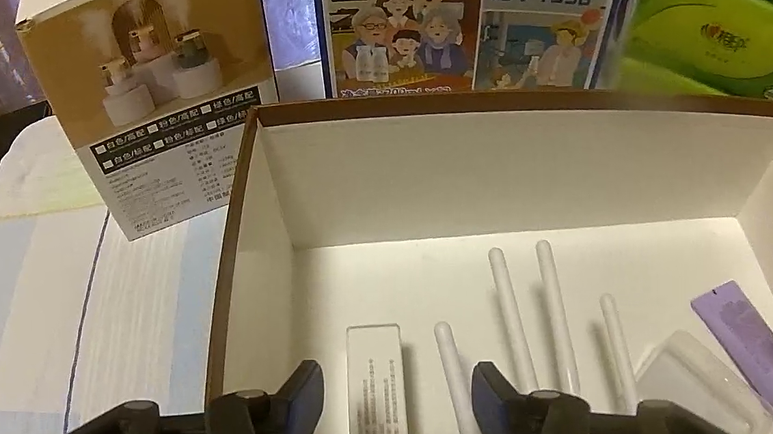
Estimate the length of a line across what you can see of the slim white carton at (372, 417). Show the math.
True span ≈ 2.6 cm
Edge pixels: (348, 419), (406, 415)
Span in the image = √((406 - 348)² + (419 - 415)²) = 58 px
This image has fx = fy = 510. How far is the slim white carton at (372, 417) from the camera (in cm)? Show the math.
Distance from the camera = focal length × true span / span in the image = 510 × 2.6 / 58 = 22.9 cm
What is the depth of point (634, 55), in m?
0.318
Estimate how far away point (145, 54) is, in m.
0.236
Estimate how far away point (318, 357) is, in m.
0.285
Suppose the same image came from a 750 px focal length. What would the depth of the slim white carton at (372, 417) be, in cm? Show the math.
Distance from the camera = focal length × true span / span in the image = 750 × 2.6 / 58 = 33.6 cm
